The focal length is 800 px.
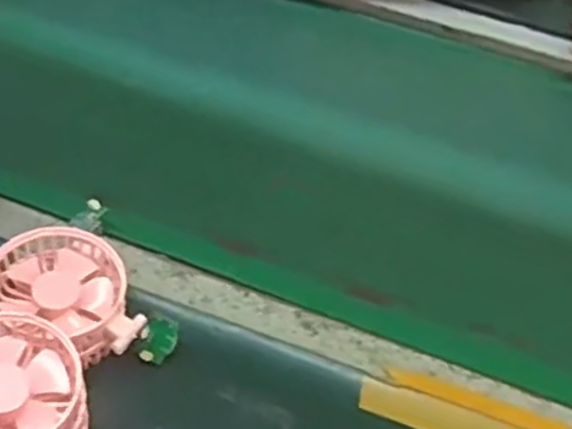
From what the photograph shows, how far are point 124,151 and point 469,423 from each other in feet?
1.212

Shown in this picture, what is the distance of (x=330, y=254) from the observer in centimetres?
67.1

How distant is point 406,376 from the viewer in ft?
1.798

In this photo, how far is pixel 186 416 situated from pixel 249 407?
0.137 feet

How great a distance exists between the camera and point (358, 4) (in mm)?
865

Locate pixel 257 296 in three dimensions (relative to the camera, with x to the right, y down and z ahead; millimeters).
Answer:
(-22, 60, 578)

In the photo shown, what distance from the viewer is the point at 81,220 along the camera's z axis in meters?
0.582

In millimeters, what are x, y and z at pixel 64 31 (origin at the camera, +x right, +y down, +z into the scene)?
(-207, -168, 739)

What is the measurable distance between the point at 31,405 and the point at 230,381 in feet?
0.476

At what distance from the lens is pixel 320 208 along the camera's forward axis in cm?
69.6

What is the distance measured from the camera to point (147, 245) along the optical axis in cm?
59.1

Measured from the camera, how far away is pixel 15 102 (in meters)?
0.700

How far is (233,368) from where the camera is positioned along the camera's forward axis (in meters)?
0.528

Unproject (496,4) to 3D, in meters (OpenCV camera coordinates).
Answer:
(0.205, -0.207, 0.875)

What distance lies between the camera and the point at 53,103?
27.77 inches
